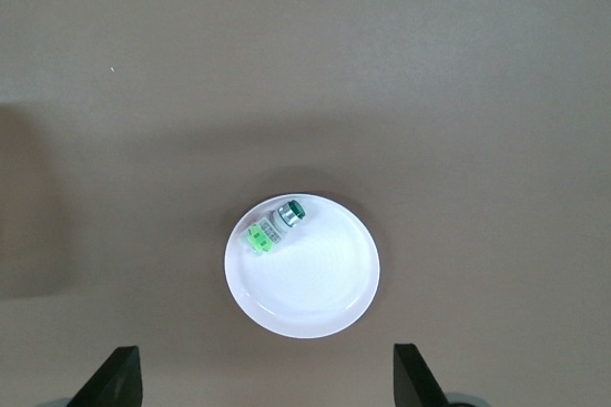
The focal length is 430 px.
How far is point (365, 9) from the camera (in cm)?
44.3
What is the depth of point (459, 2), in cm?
43.1
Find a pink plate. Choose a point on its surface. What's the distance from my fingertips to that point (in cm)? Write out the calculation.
Where the fingertips would meet: pixel (267, 353), depth ≈ 16.4 cm
Pink plate: pixel (321, 285), depth ≈ 52.3 cm
Forward = object depth - fingertip depth = 52.3 - 16.4 = 35.9 cm
Right of the fingertips ≈ 4.2 cm
Down from the fingertips ≈ 4.8 cm
Distance = √(forward² + right² + down²) = √(35.9² + 4.2² + 4.8²) = 36.5 cm
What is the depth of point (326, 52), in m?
0.458
